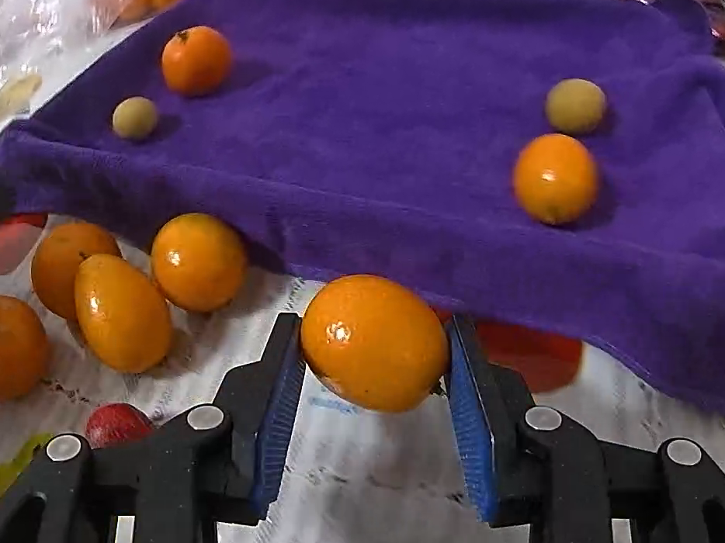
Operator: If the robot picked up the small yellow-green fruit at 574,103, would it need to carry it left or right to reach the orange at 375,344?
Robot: Left
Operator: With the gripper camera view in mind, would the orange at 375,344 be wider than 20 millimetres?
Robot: Yes
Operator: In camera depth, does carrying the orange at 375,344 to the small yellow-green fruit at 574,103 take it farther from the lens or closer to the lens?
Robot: Farther
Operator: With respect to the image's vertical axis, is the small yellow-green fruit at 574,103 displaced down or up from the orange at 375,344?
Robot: Up
